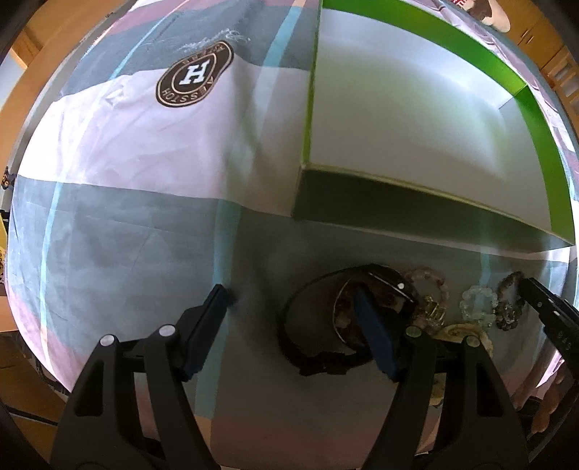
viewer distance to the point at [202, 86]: 0.148 m
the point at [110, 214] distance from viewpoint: 0.131 m
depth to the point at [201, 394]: 0.114 m
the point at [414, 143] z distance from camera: 0.148 m
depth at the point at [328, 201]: 0.095 m
